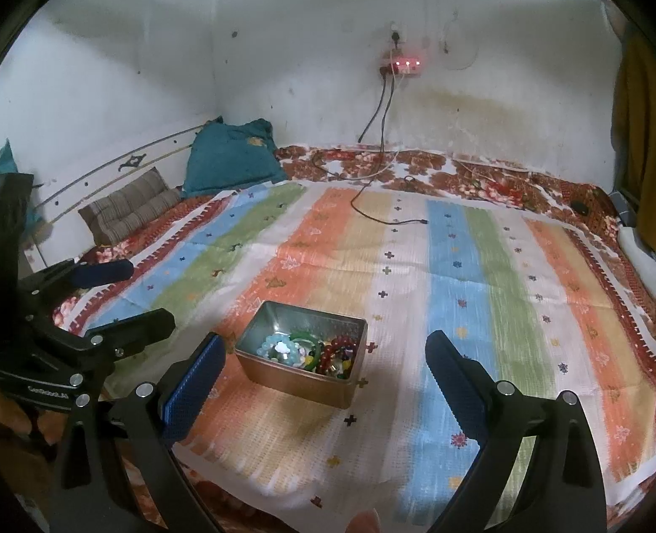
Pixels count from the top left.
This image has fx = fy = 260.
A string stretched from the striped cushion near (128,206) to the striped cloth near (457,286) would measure 39.2 in.
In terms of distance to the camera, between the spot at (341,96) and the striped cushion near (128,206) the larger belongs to the spot at (341,96).
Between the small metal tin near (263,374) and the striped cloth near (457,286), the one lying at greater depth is the striped cloth.
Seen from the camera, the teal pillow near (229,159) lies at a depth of 36.0 in.
